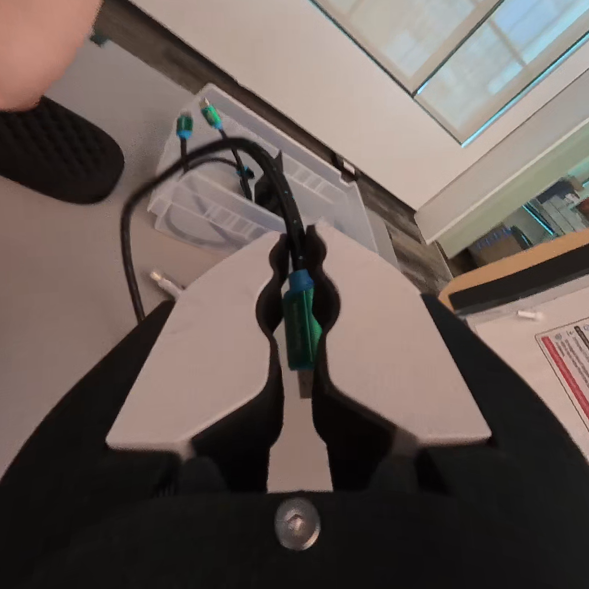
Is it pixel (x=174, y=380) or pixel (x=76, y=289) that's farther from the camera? pixel (x=76, y=289)
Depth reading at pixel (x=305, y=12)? about 237.0 cm
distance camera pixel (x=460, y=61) about 273.4 cm
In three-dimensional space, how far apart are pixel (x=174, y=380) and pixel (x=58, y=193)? about 37.8 cm
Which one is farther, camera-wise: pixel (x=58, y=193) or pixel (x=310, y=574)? pixel (x=58, y=193)
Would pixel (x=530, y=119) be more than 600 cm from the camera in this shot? no
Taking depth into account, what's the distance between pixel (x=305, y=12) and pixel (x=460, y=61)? about 125.3 cm
